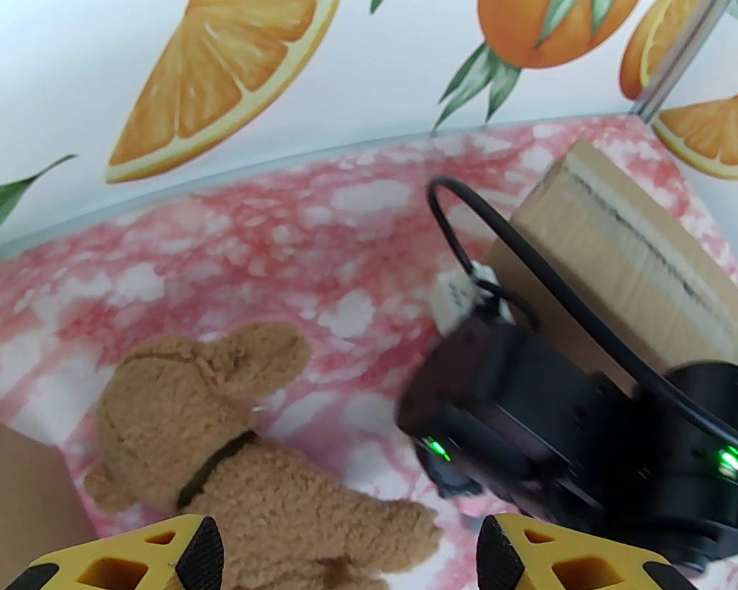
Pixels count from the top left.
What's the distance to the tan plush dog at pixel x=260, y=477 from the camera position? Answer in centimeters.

24.4 cm

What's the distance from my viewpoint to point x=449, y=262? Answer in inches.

18.2 in

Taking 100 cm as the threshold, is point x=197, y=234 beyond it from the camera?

No

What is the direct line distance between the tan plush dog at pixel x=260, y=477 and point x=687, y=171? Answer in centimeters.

80.2 cm

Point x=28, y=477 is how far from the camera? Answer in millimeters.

226 mm

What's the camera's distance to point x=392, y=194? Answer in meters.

0.488 m

